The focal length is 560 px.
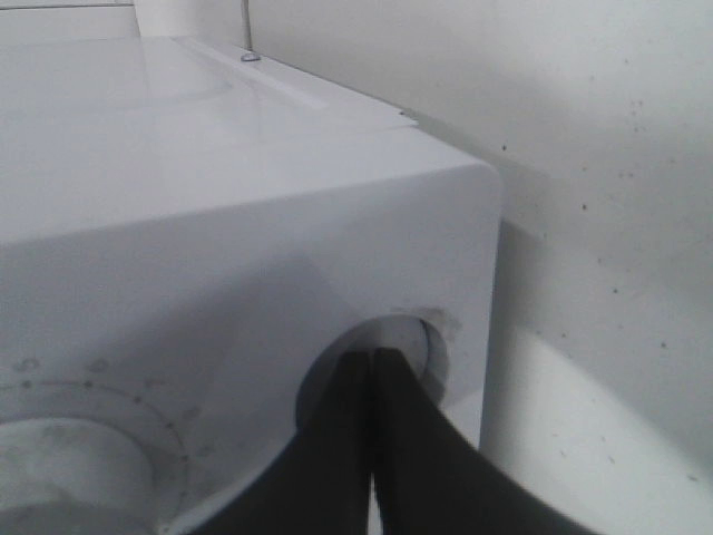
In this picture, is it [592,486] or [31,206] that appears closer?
[31,206]

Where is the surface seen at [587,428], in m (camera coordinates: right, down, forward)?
(0.051, 0.040, 0.124)

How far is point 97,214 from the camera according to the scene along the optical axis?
0.086m

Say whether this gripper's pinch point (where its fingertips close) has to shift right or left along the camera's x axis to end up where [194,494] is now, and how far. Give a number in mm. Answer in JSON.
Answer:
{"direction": "left", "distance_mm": 29}

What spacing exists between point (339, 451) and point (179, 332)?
3.3 centimetres

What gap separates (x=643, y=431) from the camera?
0.110 metres

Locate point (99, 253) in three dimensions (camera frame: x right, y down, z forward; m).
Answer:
(-0.038, 0.001, 0.082)

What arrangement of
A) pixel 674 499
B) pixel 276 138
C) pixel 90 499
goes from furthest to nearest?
1. pixel 276 138
2. pixel 674 499
3. pixel 90 499

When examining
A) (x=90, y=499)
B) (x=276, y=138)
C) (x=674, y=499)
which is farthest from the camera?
(x=276, y=138)

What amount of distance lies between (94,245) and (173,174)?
0.026m

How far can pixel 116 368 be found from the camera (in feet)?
0.291

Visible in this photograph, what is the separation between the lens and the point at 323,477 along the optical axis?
71 millimetres

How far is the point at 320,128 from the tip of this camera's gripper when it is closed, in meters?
0.063

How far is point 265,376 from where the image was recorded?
10.0cm

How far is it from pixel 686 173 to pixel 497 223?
0.108ft

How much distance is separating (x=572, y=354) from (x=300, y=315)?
0.065 metres

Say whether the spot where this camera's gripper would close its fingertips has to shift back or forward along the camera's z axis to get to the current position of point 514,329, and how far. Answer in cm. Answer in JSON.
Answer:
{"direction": "forward", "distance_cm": 2.3}

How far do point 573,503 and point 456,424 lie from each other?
0.035m

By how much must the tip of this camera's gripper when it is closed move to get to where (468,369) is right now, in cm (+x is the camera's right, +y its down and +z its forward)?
(2.4, -0.5, 0.1)

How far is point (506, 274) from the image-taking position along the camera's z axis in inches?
5.62

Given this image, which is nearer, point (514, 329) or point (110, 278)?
point (110, 278)

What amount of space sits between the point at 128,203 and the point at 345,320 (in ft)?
0.140

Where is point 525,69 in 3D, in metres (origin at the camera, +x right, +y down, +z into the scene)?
(0.038, -0.040, 0.127)

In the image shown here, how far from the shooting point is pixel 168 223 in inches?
3.38

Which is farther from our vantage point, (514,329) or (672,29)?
(514,329)

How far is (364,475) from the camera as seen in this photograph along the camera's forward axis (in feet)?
0.264

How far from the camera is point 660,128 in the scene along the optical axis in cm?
9.8
